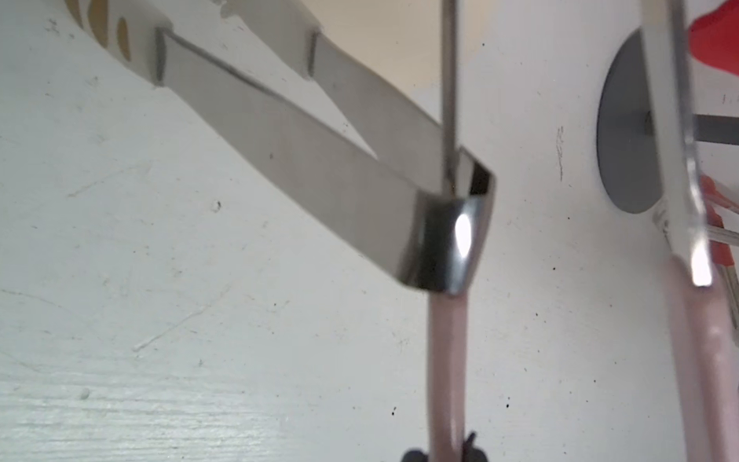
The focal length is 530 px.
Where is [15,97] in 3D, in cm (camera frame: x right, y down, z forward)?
(-11.0, -4.1, 18.2)

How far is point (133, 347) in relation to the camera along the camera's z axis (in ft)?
0.729

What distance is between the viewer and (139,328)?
22.1cm

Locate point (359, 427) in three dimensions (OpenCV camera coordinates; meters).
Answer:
(-0.003, 0.096, 0.296)

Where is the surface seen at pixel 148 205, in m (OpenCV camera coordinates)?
(-0.080, -0.010, 0.211)

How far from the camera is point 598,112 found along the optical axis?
1.165 ft

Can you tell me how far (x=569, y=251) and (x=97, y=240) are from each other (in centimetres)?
29.4

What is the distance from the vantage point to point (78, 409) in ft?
0.712

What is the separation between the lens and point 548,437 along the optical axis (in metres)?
0.407

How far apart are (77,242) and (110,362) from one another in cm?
4.5

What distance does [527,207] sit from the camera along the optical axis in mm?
334

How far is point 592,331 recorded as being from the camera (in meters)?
0.412

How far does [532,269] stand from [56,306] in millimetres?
264

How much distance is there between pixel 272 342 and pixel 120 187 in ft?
0.300

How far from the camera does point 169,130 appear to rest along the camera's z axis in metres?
0.208

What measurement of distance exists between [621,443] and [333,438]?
331 millimetres

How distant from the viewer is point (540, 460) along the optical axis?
0.407m

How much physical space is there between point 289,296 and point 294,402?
0.051 meters
